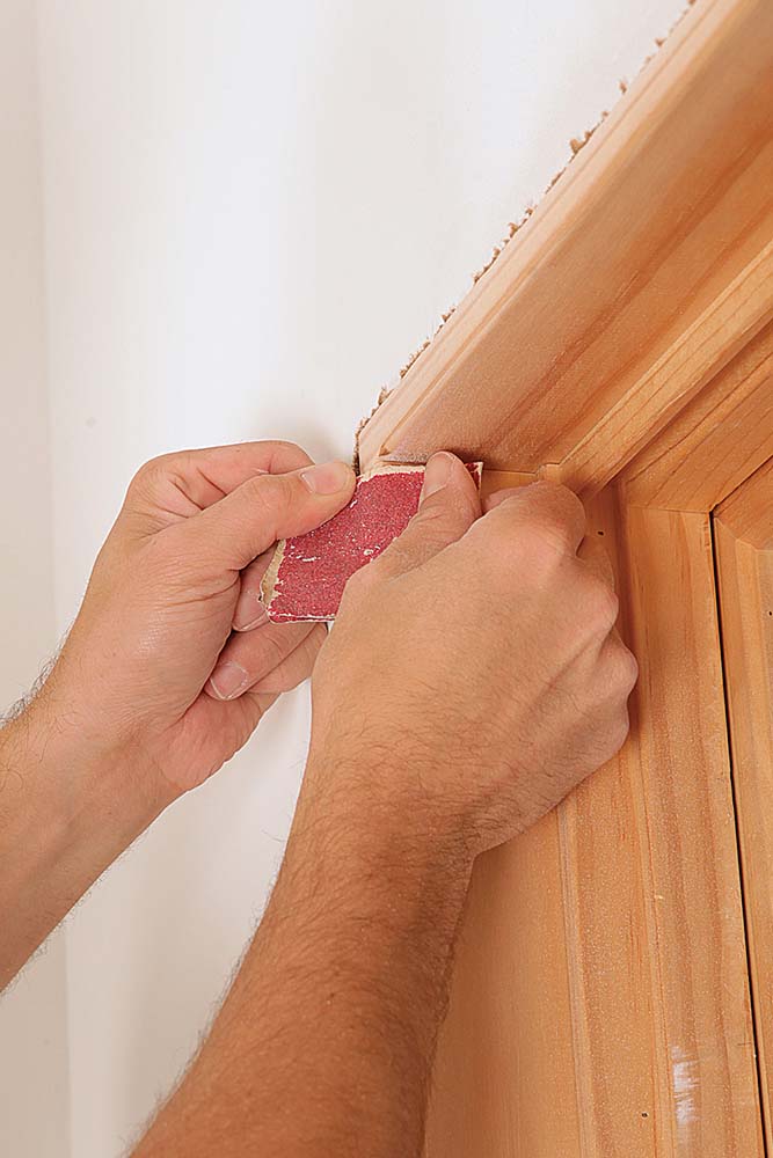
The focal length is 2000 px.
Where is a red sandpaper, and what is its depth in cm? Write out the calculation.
Position in the image: (342, 543)
Edges: (268, 610), (479, 462)
Size in pixels = sqrt((479 - 268)^2 + (610 - 462)^2) = 258 px
True size ≈ 7.5 cm
Distance = focal length * true size / size in pixels = 2000 * 7.5 / 258 = 58.1 cm
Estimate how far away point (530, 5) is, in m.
0.518
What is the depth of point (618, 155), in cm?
44.5
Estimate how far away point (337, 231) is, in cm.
62.9
